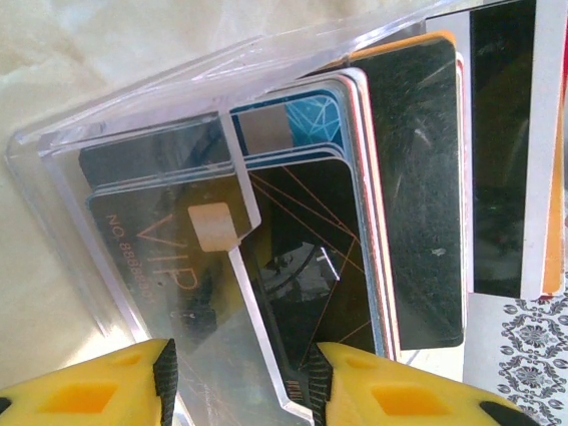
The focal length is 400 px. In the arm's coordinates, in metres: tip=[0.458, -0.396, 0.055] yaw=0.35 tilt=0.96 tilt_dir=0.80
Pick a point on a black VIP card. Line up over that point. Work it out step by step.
Black VIP card: at (302, 257)
Where the gripper would land: (244, 359)
Error right in the image: about -0.004 m
Error up in the image: about 0.028 m
Image right, in the arm's axes = (cos(yaw), sin(yaw)) = (cos(0.35), sin(0.35)) = (0.939, 0.343)
Image up, in the arm's axes = (-sin(yaw), cos(yaw)) = (-0.343, 0.939)
Move = error right * image right + error up * image up = -0.004 * (0.939, 0.343) + 0.028 * (-0.343, 0.939) = (-0.013, 0.025) m
Goal = tip + move = (0.458, -0.396) + (-0.013, 0.025) = (0.445, -0.371) m
Length of the move = sqrt((-0.013)^2 + 0.025^2) = 0.028 m
Already lined up (within 0.02 m)? 0.028 >= 0.02, so no
